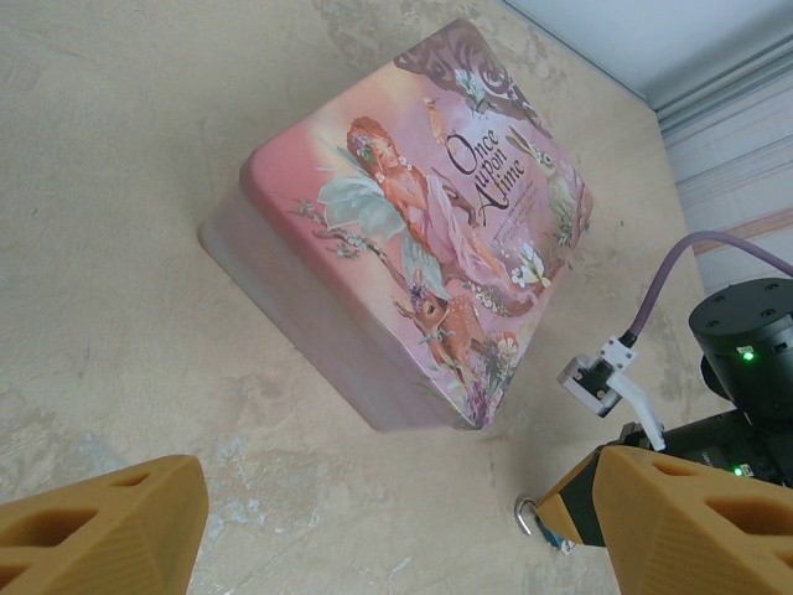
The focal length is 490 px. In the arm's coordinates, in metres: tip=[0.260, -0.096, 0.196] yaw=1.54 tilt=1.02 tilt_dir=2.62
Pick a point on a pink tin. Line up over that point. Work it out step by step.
Pink tin: at (403, 228)
Going straight down, the gripper lands at: (161, 481)
Offset right in the picture ≈ 0.077 m
Offset up in the picture ≈ 0.124 m
Picture right, in the arm's axes = (cos(yaw), sin(yaw)) = (cos(1.54), sin(1.54)) = (0.031, 1.000)
Picture up, in the arm's axes = (-sin(yaw), cos(yaw)) = (-1.000, 0.031)
Move = offset right × picture right + offset up × picture up = 0.077 × (0.031, 1.000) + 0.124 × (-1.000, 0.031) = (-0.122, 0.081) m
Goal = tip + move = (0.260, -0.096) + (-0.122, 0.081) = (0.138, -0.015) m
Length of the move = √((-0.122)² + 0.081²) = 0.146 m
Lined up before the move (within 0.02 m)? 0.146 ≥ 0.02, so no
